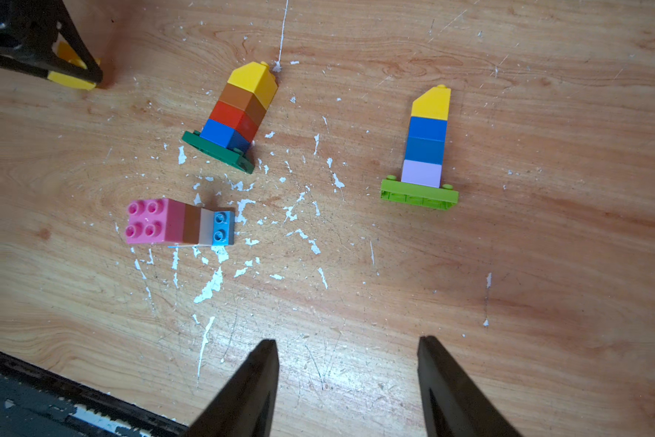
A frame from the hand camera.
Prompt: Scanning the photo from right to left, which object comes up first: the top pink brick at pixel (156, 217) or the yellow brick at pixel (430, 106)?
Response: the yellow brick

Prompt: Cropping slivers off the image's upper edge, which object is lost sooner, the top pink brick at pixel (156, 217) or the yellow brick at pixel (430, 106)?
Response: the yellow brick

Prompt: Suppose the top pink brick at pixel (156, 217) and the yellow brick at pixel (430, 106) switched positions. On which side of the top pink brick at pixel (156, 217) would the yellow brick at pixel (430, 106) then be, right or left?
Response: left

